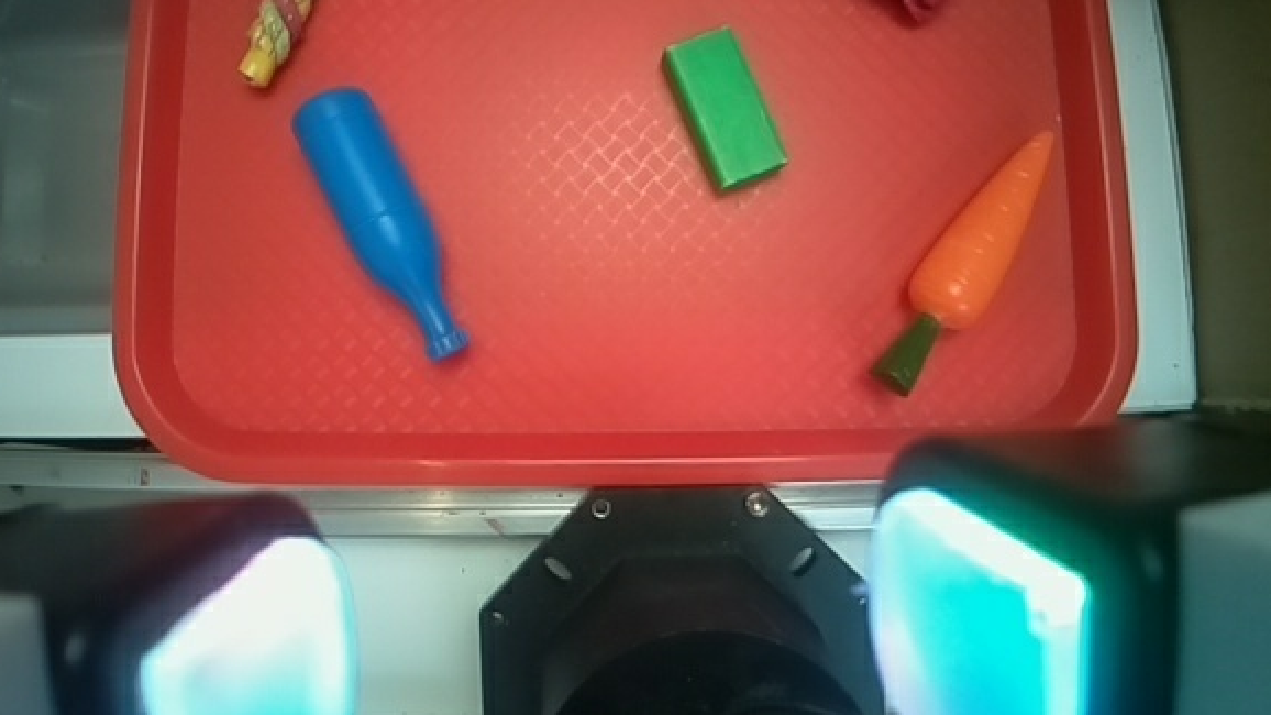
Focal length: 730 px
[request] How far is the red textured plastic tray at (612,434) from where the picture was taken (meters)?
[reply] 0.29 meters
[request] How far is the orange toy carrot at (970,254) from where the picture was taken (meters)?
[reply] 0.28 meters
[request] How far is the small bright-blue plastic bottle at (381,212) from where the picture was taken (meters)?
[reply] 0.27 meters
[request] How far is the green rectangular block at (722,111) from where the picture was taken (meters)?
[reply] 0.29 meters
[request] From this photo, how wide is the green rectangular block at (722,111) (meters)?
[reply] 0.03 meters
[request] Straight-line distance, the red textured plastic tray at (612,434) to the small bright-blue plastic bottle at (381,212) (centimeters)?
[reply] 12 centimeters
